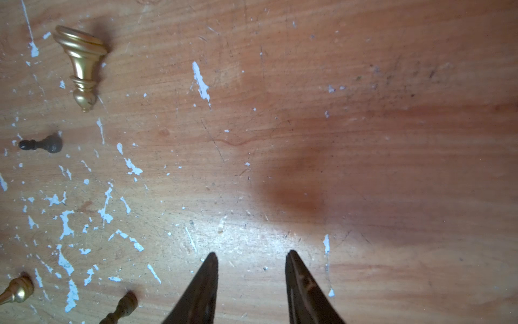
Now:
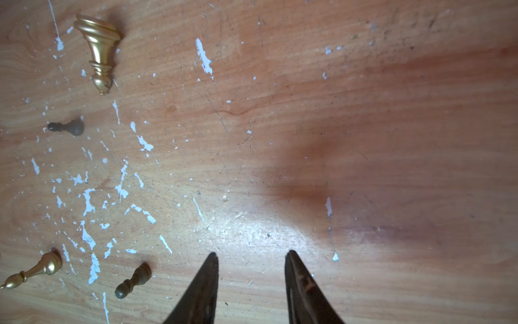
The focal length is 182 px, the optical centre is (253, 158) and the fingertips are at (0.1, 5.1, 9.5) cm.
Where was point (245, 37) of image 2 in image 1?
[246, 66]
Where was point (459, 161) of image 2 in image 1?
[452, 208]
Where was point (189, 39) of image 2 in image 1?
[185, 62]
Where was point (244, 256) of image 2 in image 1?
[239, 288]
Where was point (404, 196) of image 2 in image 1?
[399, 237]
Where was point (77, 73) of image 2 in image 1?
[54, 84]
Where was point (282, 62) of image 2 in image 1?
[283, 96]
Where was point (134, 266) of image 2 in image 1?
[118, 295]
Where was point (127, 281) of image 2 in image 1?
[112, 314]
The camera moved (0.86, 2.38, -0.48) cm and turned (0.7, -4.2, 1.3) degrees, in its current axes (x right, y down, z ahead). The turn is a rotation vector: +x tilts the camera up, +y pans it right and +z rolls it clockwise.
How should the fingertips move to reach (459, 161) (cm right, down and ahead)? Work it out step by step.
Match in image 1: (452, 208)
Lens distortion: small, but non-square pixels can throw off triangulation
Depth by eye ~ 10.2 cm
Right of the camera = (x - centre x) * depth / focal length = (459 - 253) * 10.2 / 182 = 11.5 cm
Down from the camera = (y - centre y) * depth / focal length = (161 - 158) * 10.2 / 182 = 0.2 cm
Offset = (right, down, depth) - fingertips = (11.5, 0.2, 10.2) - (0.1, 5.1, 9.5) = (11.4, -4.9, 0.7) cm
If I closed now, would that point be between the fingertips? no
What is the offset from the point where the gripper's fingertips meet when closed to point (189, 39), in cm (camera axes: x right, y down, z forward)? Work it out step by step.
Match in image 1: (185, 62)
Lens distortion: small, but non-square pixels can throw off triangulation
Depth by eye ~ 14.6 cm
Right of the camera ~ -5.1 cm
Down from the camera ~ -8.8 cm
Offset = (right, down, depth) - fingertips = (-5.1, -8.8, 14.6) - (0.1, 5.1, 9.5) = (-5.2, -13.9, 5.1) cm
If I closed now, would that point be between the fingertips? no
